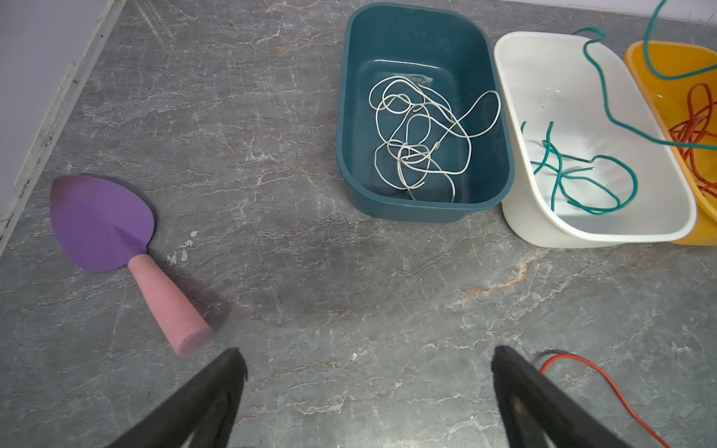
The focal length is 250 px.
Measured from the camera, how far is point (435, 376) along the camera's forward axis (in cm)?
22.7

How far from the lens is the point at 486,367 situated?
233 mm

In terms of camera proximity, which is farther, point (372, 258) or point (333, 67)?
point (333, 67)

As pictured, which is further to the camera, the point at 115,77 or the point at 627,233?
the point at 115,77

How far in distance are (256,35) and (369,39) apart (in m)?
0.163

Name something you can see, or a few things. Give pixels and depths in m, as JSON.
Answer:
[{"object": "purple trowel", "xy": [101, 217], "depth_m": 0.240}]

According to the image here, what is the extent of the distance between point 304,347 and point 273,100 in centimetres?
26.8

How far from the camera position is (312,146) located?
297mm

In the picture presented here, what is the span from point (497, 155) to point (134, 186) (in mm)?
371

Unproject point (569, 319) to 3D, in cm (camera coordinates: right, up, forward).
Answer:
(20.9, -9.3, 25.5)

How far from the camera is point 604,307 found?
0.861ft

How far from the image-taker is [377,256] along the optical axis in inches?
10.21

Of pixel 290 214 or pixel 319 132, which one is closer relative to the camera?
pixel 290 214

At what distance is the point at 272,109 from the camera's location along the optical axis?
12.21 inches

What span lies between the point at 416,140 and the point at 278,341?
0.826ft

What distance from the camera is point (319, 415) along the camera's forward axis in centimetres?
20.9

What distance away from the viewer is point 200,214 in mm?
258

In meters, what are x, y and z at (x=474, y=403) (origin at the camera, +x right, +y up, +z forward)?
(0.098, -0.150, 0.222)
